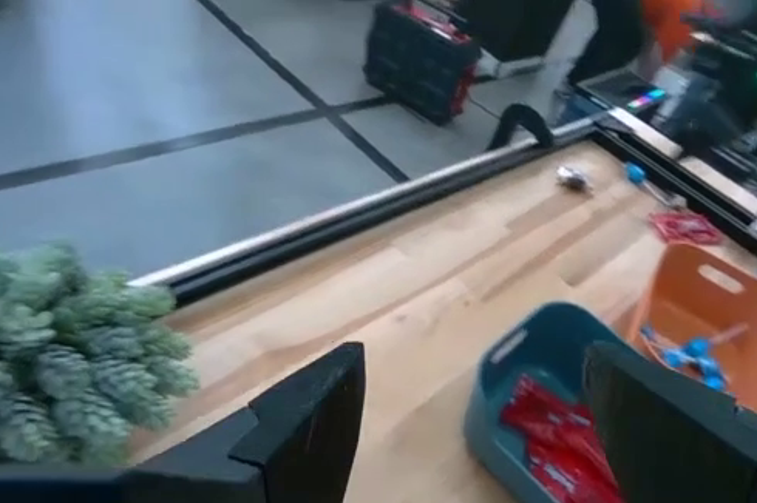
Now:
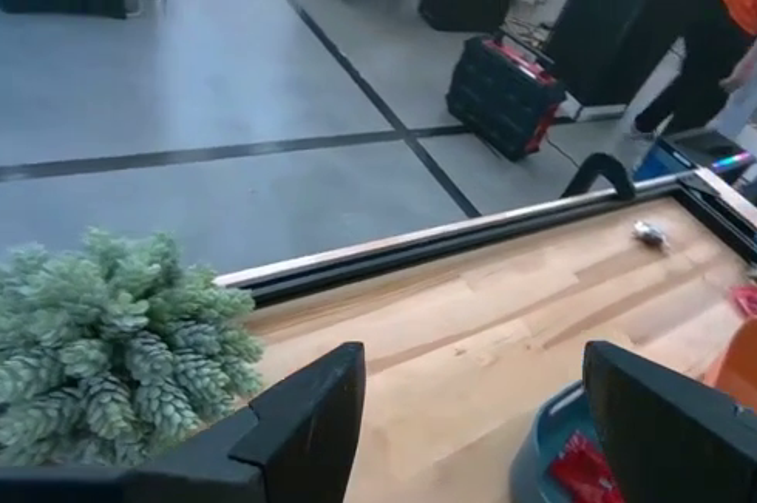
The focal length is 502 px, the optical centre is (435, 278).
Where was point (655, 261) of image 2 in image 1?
[581, 203]
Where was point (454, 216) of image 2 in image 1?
[383, 185]
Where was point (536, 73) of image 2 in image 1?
[451, 33]
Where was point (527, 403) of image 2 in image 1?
[472, 357]
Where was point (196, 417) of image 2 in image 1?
[127, 423]
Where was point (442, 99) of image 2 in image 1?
[360, 71]
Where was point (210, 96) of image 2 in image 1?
[110, 94]
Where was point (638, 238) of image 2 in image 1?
[563, 183]
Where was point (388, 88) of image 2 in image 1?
[301, 65]
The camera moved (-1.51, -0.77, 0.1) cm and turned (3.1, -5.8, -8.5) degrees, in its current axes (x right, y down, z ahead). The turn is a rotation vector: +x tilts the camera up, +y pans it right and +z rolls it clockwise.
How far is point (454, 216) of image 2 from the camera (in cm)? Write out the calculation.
Same point in image 1: (383, 185)
Lens distortion: small
Corrected for the turn = (383, 185) rotated by (-3.1, 5.8, 8.5) degrees = (446, 210)
Disparity in x = 446 - 454 = -8 px, too small to triangulate
Depth ≈ 206.1 cm
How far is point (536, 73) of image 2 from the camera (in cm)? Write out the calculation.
Same point in image 1: (451, 33)
Lens distortion: small
Corrected for the turn = (451, 33) rotated by (-3.1, 5.8, 8.5) degrees = (535, 72)
Disparity in x = 535 - 536 = -1 px, too small to triangulate
Depth ≈ 228.1 cm
